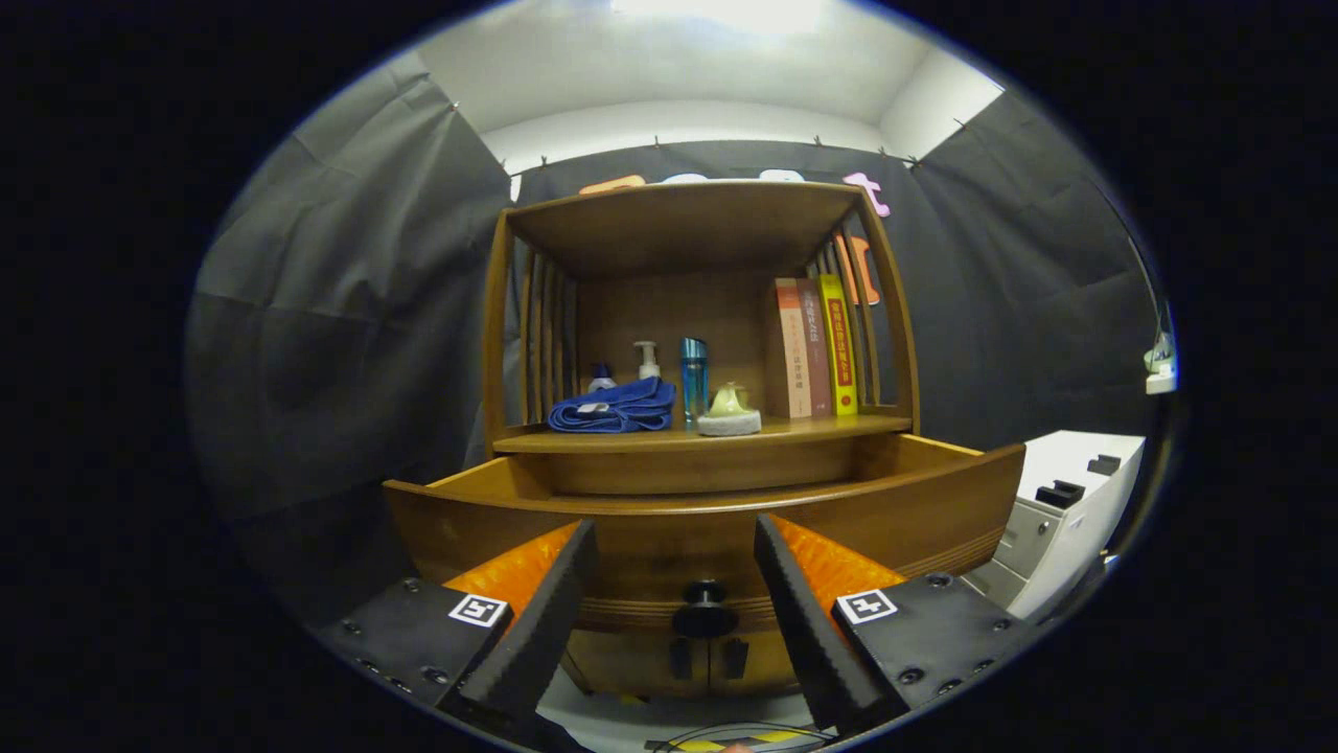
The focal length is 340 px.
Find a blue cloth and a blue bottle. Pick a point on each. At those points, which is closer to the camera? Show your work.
Blue cloth: pixel (639, 401), depth ≈ 54.2 cm
Blue bottle: pixel (694, 348), depth ≈ 72.5 cm
Comparison: 54.2 < 72.5
Closer to the camera: blue cloth
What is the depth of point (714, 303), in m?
0.795
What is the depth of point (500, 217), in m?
0.458
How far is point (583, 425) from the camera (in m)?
0.521
